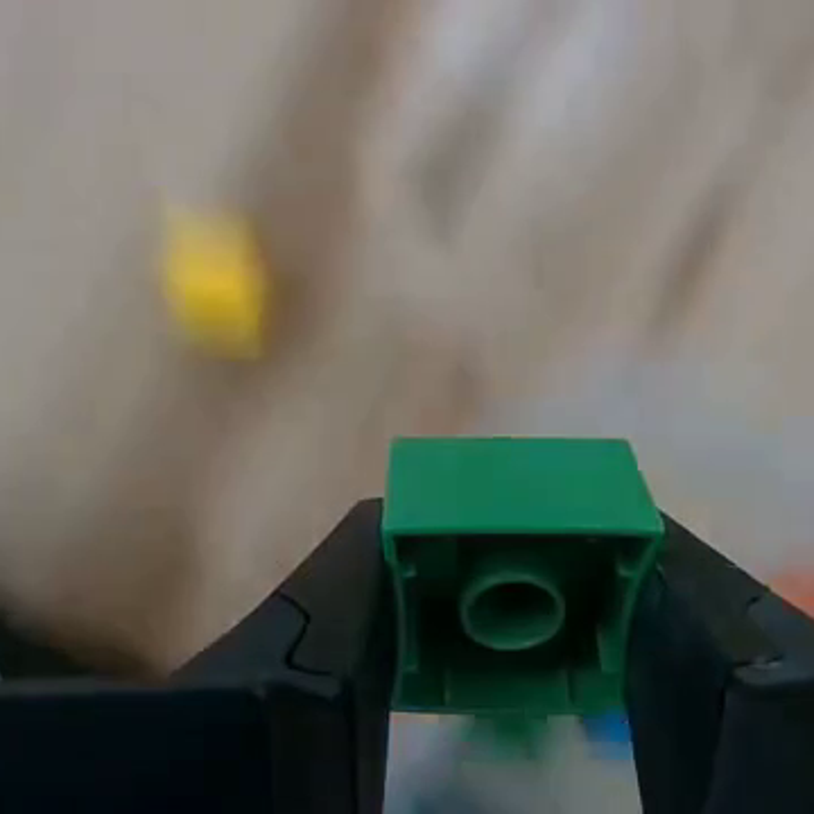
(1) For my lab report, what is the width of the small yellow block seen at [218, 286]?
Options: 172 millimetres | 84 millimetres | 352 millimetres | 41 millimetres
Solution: 41 millimetres
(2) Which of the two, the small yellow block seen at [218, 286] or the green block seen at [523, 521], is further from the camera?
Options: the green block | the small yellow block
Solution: the small yellow block
